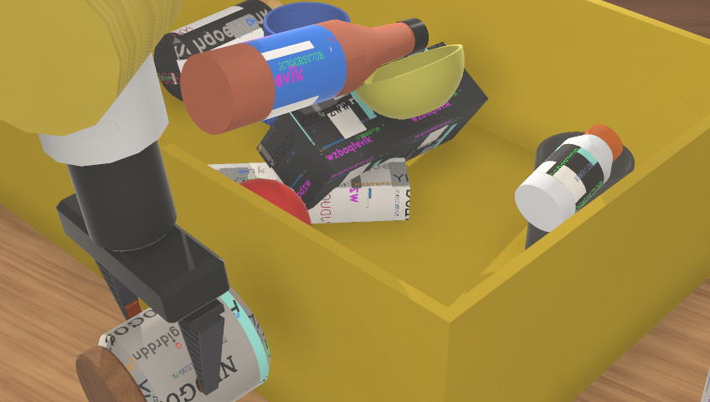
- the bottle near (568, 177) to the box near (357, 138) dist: 201 mm.
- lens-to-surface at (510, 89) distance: 1049 mm.
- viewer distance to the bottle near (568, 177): 802 mm.
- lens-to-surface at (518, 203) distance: 823 mm.
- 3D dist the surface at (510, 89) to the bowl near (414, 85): 185 mm.
